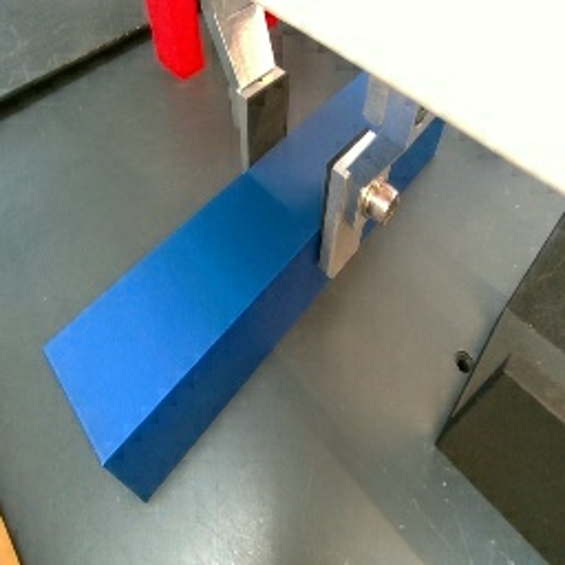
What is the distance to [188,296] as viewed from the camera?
0.414ft

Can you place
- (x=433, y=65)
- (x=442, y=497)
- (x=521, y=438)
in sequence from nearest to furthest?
(x=433, y=65) → (x=521, y=438) → (x=442, y=497)

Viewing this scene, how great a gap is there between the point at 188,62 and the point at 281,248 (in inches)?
6.04

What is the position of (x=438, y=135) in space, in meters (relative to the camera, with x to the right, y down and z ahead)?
(0.091, -0.063, 0.192)

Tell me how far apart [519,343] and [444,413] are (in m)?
0.039

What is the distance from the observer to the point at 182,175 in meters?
0.193

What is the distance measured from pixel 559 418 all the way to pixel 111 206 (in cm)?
19.3

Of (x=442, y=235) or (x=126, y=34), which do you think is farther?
(x=126, y=34)

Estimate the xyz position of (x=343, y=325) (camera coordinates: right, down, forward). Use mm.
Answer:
(29, 13, 149)

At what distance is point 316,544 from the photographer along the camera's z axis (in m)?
0.112

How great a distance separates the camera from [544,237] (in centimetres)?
17.2

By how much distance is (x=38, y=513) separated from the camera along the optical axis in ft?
0.382

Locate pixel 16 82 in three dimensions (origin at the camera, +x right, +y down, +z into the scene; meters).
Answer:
(-0.162, -0.095, 0.215)

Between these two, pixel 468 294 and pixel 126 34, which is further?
pixel 126 34

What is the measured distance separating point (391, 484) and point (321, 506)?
0.084 feet

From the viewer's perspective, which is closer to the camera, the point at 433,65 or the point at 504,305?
the point at 433,65

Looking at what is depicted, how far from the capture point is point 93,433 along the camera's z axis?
103 mm

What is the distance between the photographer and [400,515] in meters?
0.116

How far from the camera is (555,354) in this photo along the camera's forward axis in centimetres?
13.6

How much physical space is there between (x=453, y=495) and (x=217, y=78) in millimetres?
225

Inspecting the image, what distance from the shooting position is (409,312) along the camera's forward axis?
0.500 feet

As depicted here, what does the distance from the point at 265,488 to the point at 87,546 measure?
0.197 feet

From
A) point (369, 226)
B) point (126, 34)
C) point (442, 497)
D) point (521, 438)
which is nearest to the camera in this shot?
point (521, 438)
